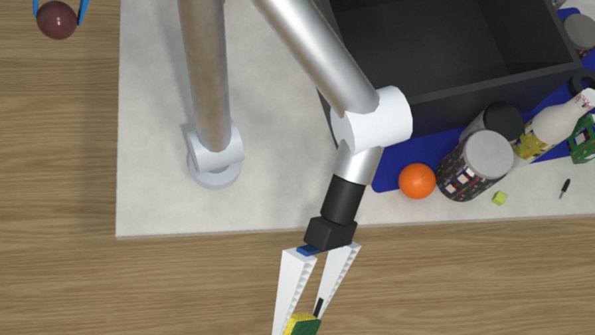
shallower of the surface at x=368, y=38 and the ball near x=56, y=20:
the ball near x=56, y=20
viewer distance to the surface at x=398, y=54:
1.122 m
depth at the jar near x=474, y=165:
0.914 m
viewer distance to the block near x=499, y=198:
1.032 m
